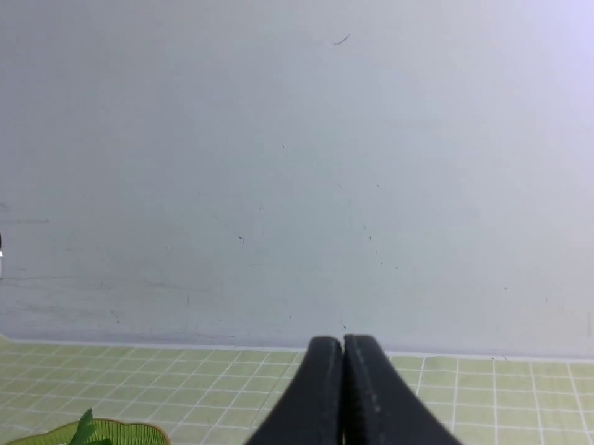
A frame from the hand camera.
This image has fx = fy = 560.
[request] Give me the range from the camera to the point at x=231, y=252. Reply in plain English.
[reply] The depth is 88.2 cm.
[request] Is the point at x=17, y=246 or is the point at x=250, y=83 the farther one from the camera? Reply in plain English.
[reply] It would be the point at x=17, y=246.
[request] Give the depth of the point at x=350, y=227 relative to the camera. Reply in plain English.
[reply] 80.8 cm.
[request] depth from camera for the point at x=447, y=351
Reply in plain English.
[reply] Looks like 81.1 cm.
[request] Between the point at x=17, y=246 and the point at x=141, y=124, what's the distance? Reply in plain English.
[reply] ~34.6 cm
